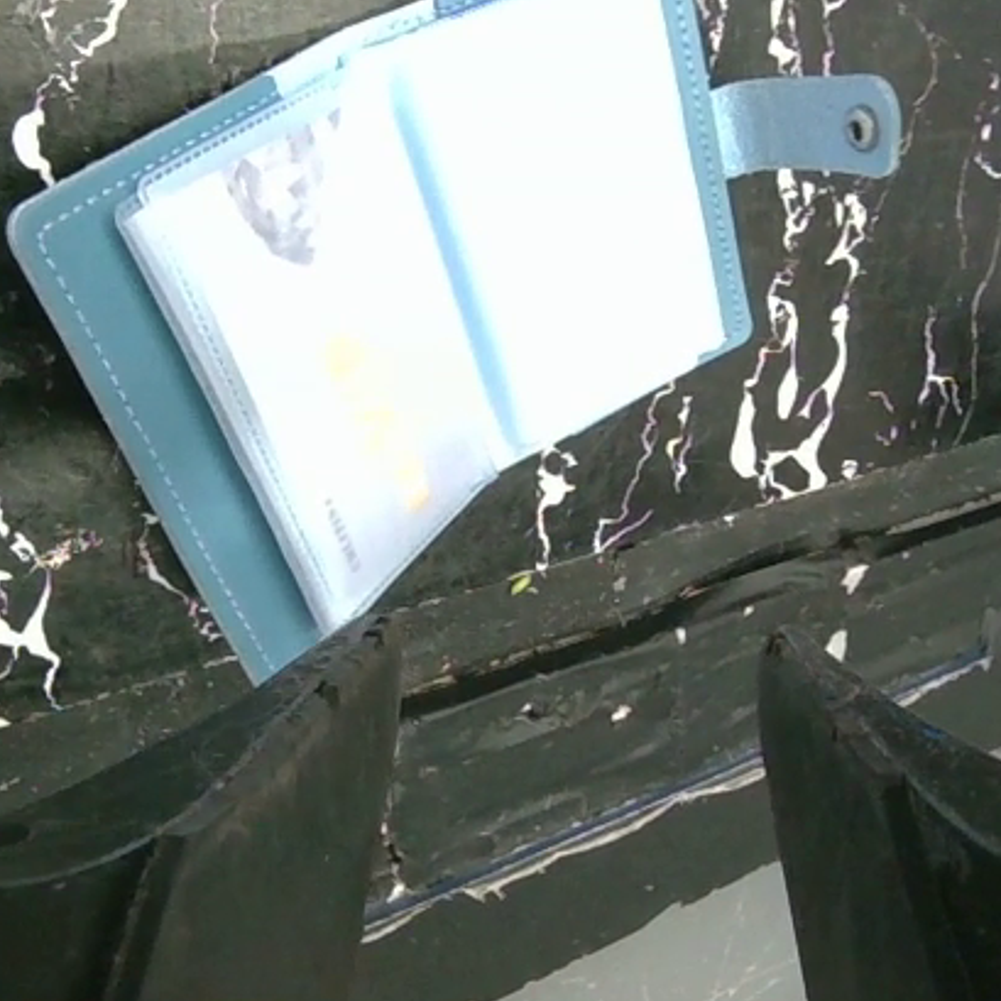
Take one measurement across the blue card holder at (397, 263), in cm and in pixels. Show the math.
Physical span ≈ 10.0 cm
Edges: (362, 26), (592, 421)
Apparent span = √((592 - 362)² + (421 - 26)²) = 457 px
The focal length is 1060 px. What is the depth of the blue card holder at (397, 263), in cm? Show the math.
Distance = focal length × physical span / apparent span = 1060 × 10.0 / 457 = 23.2 cm
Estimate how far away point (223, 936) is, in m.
0.081
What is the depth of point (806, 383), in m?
0.309
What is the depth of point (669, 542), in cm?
30.9
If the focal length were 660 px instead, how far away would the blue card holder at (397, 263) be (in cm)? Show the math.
Distance = focal length × physical span / apparent span = 660 × 10.0 / 457 = 14.4 cm
